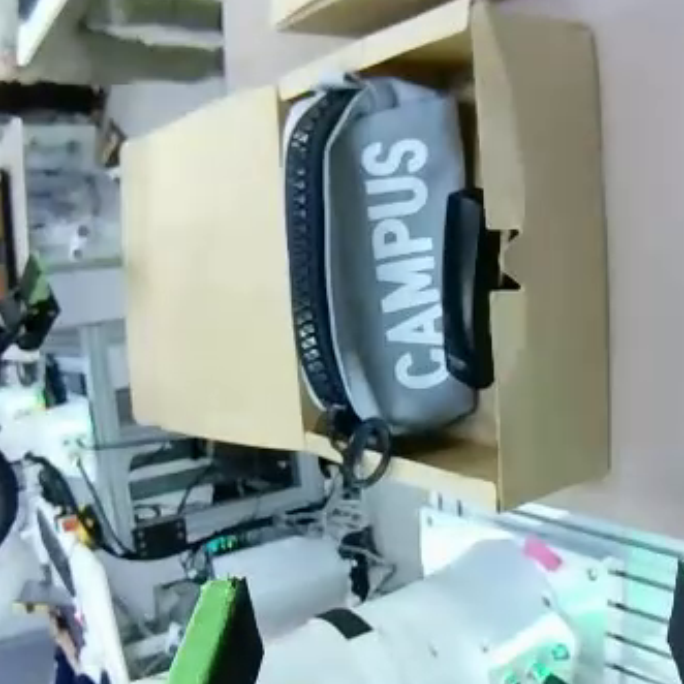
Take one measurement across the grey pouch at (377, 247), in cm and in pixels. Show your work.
Real size ≈ 18.7 cm
Edge pixels: (369, 79), (387, 424)
Size in pixels = √((387 − 369)² + (424 − 79)²) = 345 px
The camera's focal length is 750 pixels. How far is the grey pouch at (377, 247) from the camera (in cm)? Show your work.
Depth = focal length × real size / size in pixels = 750 × 18.7 / 345 = 40.7 cm
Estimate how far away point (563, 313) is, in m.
0.368
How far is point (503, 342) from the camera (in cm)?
34.9
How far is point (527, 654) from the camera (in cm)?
56.7
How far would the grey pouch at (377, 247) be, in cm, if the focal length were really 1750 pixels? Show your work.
Depth = focal length × real size / size in pixels = 1750 × 18.7 / 345 = 94.9 cm
